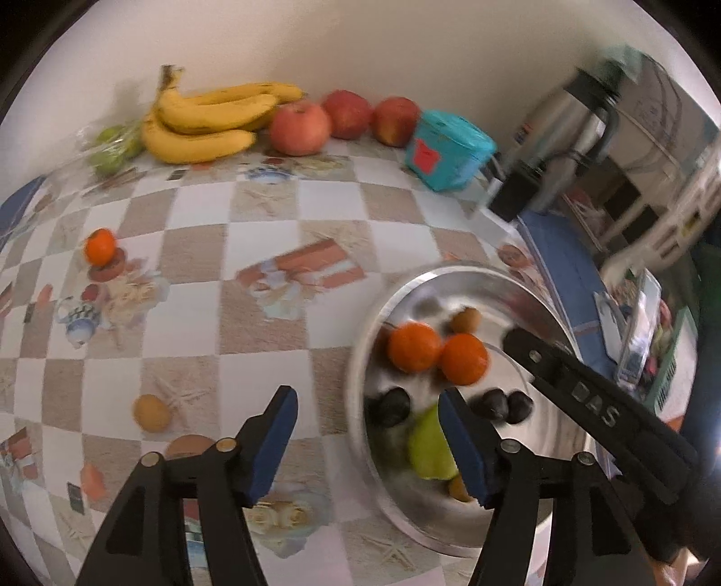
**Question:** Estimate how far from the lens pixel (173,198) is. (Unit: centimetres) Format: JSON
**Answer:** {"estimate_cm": 22.0}

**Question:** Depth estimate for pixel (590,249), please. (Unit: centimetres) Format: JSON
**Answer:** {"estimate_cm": 39.9}

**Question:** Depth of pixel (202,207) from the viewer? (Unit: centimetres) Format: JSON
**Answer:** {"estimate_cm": 22.4}

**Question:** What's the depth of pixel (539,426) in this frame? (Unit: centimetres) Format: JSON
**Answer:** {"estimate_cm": 20.9}

